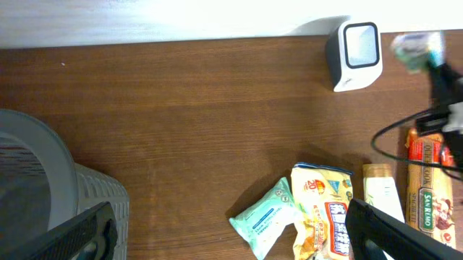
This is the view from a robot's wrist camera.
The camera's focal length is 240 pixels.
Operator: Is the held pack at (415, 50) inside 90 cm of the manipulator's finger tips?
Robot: yes
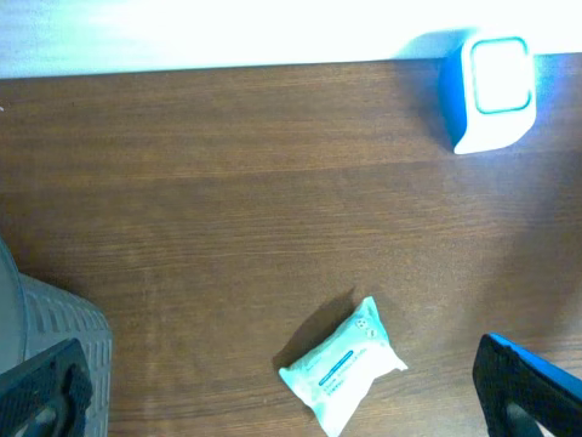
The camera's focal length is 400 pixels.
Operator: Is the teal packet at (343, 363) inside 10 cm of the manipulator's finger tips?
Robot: no
